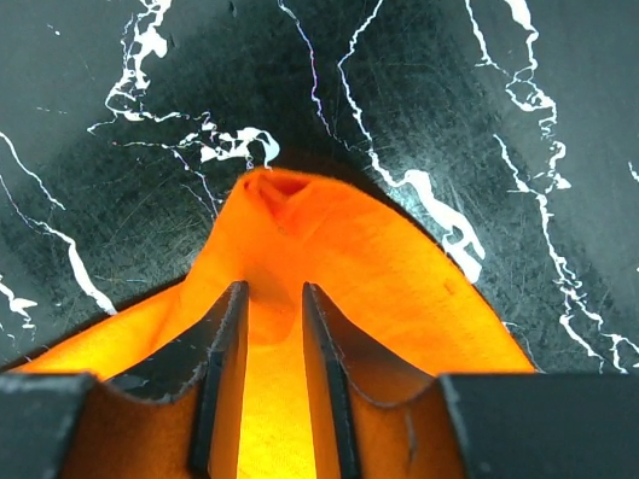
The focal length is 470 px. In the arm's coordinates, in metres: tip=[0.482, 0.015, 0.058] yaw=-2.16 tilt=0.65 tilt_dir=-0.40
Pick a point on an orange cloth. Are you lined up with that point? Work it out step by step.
Orange cloth: pixel (291, 228)
Where the gripper would land if lowered straight down: (287, 262)
Offset right in the picture ≈ 0.001 m
Offset up in the picture ≈ 0.014 m
Picture right, in the arm's axes = (cos(yaw), sin(yaw)) = (cos(-2.16), sin(-2.16)) = (-0.556, -0.831)
Picture up, in the arm's axes = (-sin(yaw), cos(yaw)) = (0.831, -0.556)
Move = offset right × picture right + offset up × picture up = 0.001 × (-0.556, -0.831) + 0.014 × (0.831, -0.556) = (0.011, -0.009) m
New position = tip + move = (0.482, 0.015) + (0.011, -0.009) = (0.493, 0.006) m
Distance to move = √(0.011² + (-0.009)²) = 0.014 m
Lined up (within 0.02 m)? 0.014 < 0.02, so yes
